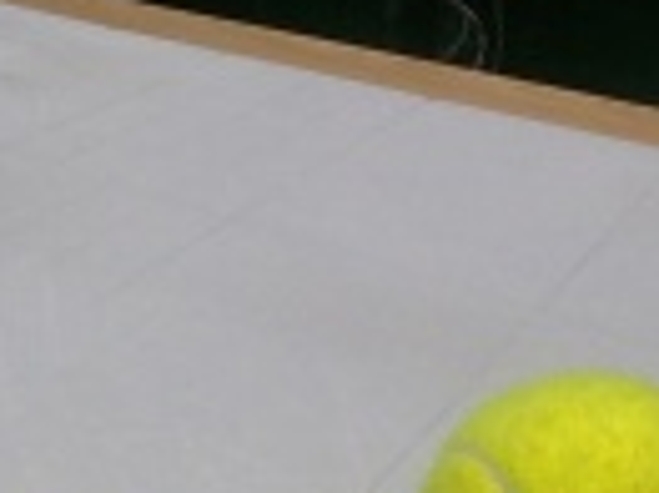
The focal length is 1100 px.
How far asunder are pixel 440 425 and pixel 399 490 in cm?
2.9

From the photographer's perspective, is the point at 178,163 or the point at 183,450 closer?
the point at 183,450

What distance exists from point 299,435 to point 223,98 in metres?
0.26

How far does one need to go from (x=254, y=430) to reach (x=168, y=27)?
399 mm

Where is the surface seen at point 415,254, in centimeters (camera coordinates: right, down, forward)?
(2.9, 0.3, 37.3)

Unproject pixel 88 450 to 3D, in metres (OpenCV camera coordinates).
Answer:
(-0.061, 0.052, 0.280)

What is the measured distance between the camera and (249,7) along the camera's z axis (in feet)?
4.99

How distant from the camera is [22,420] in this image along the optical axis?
11.41 inches

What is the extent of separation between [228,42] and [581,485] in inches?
18.58

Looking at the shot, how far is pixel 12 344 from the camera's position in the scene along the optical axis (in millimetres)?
323

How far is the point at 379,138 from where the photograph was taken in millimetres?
463

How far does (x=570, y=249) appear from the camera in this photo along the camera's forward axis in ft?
1.23

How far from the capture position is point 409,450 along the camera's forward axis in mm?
279

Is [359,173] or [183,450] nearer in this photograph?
[183,450]

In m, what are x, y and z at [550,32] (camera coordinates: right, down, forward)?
(0.374, -0.360, 1.850)

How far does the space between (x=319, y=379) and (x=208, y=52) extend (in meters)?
0.29

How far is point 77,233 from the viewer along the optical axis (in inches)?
15.18

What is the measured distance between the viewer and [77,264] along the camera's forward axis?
14.41 inches

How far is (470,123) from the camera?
0.48m

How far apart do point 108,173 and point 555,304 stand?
18.7cm

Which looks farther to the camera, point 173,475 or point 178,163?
point 178,163
